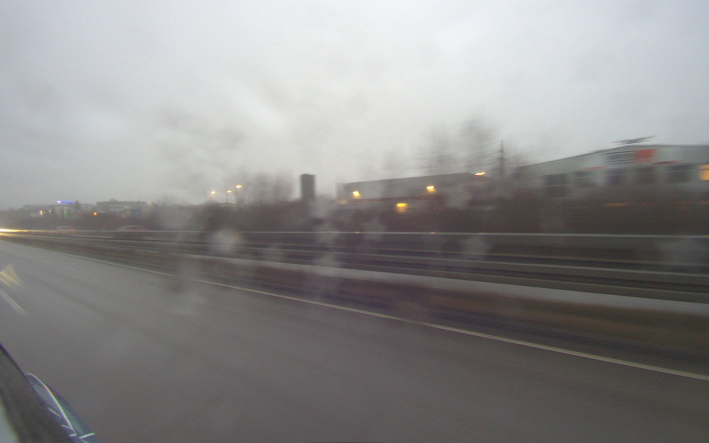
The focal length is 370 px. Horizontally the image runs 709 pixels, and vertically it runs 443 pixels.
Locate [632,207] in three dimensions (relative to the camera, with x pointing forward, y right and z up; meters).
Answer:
(16.37, 12.59, 0.56)

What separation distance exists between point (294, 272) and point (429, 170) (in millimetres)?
19208

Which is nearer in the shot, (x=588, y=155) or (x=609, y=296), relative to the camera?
(x=609, y=296)

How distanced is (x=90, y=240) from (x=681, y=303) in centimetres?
2518

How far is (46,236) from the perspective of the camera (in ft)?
95.8

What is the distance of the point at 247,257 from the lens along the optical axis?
991cm

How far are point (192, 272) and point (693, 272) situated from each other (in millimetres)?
11178

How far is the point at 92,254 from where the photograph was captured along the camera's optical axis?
728 inches

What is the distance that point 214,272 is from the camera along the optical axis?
1061cm

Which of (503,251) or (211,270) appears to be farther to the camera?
(211,270)

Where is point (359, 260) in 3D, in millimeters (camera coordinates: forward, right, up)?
(7397, 211, -776)

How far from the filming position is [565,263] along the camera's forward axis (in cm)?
524

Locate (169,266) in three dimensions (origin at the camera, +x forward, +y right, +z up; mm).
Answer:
(12334, -6012, -1515)

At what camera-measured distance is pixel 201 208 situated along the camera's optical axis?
49563 mm

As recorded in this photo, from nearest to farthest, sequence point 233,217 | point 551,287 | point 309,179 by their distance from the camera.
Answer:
point 551,287, point 233,217, point 309,179

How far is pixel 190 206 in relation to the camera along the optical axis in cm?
4778

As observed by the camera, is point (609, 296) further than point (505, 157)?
No

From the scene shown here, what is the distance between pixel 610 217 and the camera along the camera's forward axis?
55.3 feet

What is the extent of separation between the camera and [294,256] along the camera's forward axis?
8686 mm

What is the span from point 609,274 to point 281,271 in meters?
7.88

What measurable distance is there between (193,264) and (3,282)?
4.79 metres

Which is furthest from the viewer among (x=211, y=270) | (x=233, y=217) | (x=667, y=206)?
(x=233, y=217)

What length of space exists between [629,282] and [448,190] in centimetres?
2187
